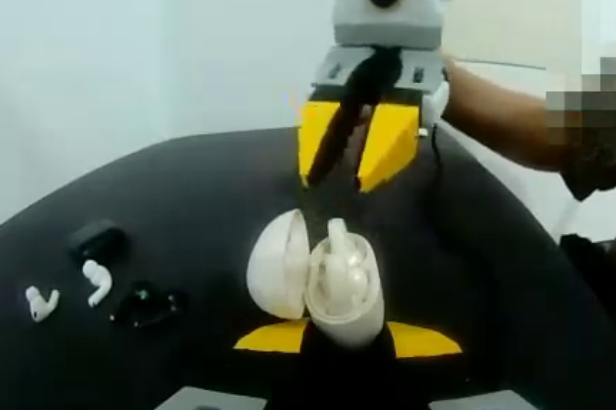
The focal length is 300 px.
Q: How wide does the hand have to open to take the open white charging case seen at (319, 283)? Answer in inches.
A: 1.3 inches
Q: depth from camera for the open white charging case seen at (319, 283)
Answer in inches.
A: 3.8 inches
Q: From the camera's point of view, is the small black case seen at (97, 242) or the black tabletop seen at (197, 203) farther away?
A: the black tabletop
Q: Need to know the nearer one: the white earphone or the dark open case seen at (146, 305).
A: the white earphone
